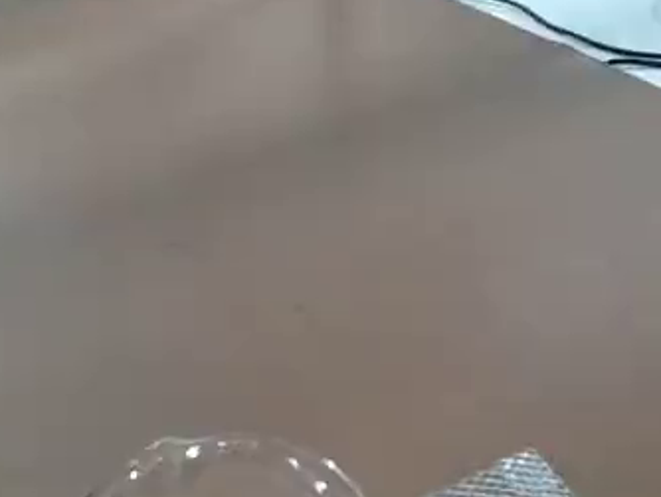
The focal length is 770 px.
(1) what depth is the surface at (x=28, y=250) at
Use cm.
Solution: 52.6 cm
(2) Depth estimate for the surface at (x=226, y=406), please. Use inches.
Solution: 15.2 in
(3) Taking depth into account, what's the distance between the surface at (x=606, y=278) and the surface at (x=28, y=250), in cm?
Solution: 37.6 cm
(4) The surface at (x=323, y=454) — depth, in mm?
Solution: 355 mm
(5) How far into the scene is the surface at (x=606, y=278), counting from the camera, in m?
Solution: 0.429 m
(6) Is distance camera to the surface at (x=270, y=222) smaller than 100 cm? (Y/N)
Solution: Y
